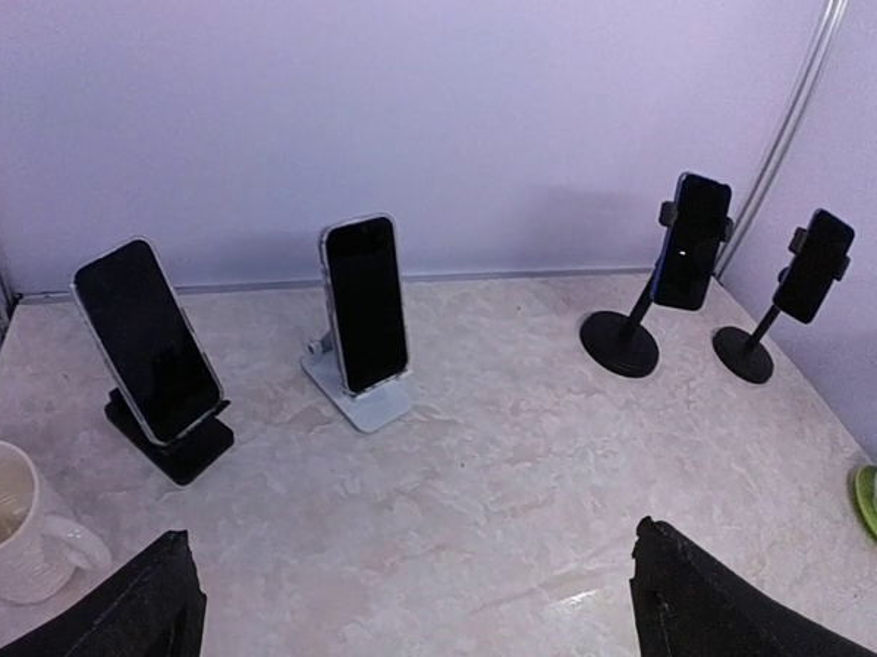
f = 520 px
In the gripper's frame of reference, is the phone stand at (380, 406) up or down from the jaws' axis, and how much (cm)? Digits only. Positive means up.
-21.4
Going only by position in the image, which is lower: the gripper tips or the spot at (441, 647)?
the spot at (441, 647)
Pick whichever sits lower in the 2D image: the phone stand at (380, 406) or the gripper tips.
the gripper tips
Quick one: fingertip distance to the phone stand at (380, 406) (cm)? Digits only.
39.7
